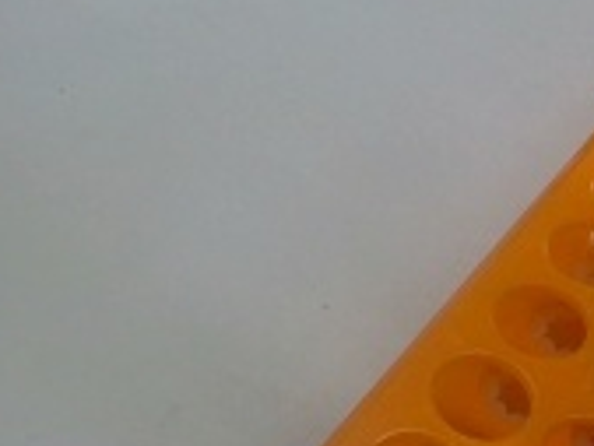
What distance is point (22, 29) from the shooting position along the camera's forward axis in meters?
0.345

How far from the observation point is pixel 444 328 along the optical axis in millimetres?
163

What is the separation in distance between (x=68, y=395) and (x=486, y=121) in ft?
0.562

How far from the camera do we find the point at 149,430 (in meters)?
0.203

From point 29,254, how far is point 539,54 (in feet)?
0.671

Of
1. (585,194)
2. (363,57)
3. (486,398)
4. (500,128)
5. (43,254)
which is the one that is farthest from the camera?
(363,57)

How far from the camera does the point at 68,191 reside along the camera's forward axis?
27.0cm

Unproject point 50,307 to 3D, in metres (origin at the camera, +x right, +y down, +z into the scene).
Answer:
(-0.078, 0.027, 0.233)

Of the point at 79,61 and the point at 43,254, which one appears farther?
the point at 79,61

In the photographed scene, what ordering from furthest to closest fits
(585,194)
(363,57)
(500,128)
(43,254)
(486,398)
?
1. (363,57)
2. (500,128)
3. (43,254)
4. (585,194)
5. (486,398)

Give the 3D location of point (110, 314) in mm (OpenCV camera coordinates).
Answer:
(-58, 28, 231)

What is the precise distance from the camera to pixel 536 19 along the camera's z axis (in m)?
0.321

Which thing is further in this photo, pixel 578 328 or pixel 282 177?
pixel 282 177

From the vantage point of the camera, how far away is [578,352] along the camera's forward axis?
15.8cm

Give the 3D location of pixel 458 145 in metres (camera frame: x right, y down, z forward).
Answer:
(0.055, -0.027, 0.273)

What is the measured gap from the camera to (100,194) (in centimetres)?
26.7

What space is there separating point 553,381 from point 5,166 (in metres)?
0.211

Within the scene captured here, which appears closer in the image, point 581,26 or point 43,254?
point 43,254

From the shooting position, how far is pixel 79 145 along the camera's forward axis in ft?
0.940

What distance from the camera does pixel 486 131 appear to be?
27.7cm

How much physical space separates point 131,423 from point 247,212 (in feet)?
0.273

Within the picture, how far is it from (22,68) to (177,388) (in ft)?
0.599

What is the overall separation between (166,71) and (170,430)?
0.538 feet
